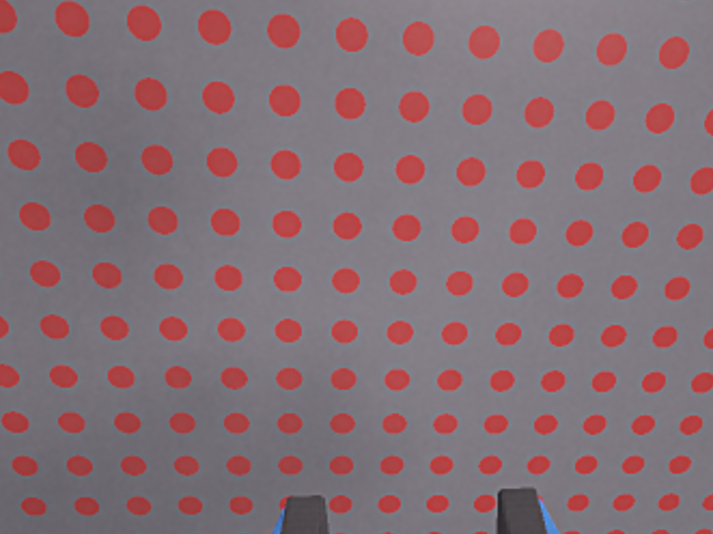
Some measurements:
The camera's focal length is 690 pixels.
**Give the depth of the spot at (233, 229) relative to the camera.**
approximately 23.3 centimeters

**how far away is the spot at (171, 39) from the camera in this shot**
approximately 21.0 centimeters

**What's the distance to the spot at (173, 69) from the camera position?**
approximately 21.4 centimeters

